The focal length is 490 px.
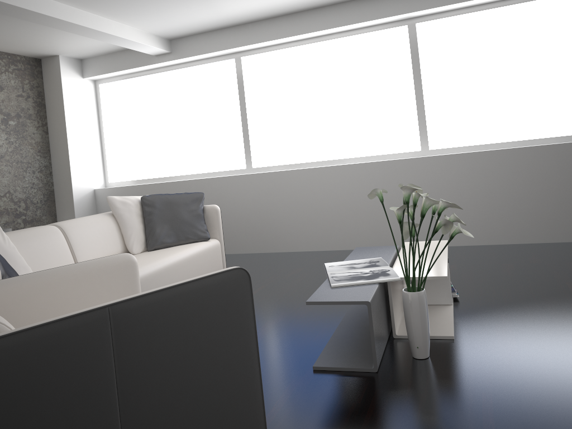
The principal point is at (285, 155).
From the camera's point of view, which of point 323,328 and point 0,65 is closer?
point 323,328

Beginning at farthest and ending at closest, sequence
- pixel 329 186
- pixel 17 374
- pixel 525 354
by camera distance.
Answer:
pixel 329 186 > pixel 525 354 > pixel 17 374

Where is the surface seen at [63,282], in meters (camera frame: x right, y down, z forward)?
(-0.82, 0.47, 1.81)

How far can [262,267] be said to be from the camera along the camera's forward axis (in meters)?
4.62

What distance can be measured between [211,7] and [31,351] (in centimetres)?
406

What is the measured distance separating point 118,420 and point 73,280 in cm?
76

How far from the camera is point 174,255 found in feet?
11.6

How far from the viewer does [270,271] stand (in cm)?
441

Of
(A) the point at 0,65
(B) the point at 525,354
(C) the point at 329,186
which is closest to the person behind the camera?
(B) the point at 525,354

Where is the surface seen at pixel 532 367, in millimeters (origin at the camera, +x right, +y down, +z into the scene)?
(1031, 887, 2061)

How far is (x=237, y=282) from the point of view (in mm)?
1499

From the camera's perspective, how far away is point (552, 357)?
2.13 metres

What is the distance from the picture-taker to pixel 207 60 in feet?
18.9

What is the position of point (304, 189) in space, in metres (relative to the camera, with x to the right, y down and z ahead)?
(0.19, 0.36, 5.17)

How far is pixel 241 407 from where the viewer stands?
1.46 metres

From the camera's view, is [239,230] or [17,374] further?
[239,230]

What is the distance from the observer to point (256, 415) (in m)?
1.51

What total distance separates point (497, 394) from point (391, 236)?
3.00 metres

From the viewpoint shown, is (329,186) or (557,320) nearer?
(557,320)

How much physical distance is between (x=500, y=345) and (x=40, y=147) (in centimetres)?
532

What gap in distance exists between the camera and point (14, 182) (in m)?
5.41

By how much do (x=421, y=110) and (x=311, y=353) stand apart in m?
3.12

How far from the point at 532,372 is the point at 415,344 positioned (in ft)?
1.58
